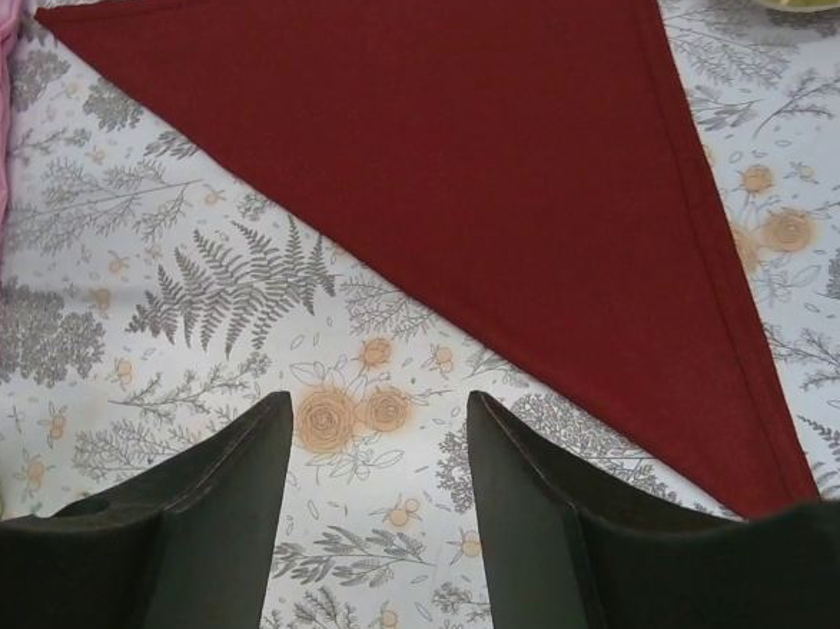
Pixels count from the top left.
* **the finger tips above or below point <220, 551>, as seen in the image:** Above.
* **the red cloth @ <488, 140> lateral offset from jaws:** 0.075 m right.
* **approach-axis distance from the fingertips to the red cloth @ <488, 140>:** 0.277 m.
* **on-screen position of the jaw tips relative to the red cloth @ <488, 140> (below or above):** Below.
